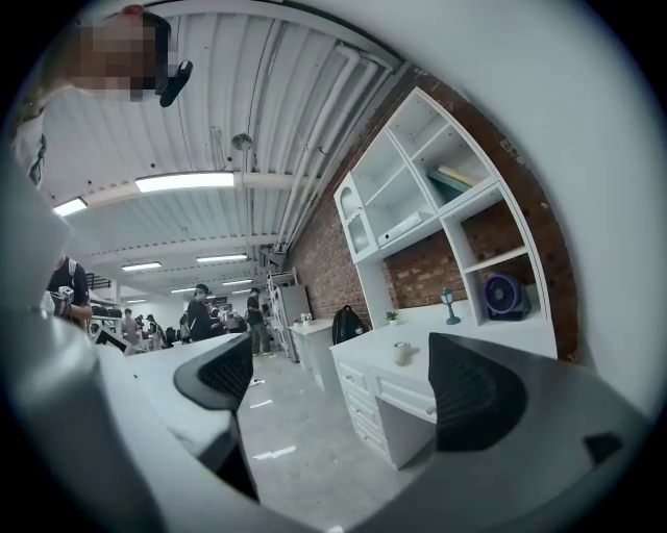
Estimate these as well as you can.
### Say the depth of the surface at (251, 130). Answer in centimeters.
It's 137.1 cm away.

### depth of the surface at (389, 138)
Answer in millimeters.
The camera is 833 mm from the surface at (389, 138).

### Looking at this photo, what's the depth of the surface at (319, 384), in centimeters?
About 170.2 cm from the camera.

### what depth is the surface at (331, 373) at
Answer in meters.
Approximately 1.638 m.

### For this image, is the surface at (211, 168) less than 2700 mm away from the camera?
Yep

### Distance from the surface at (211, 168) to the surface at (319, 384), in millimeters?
Roughly 3215 mm.

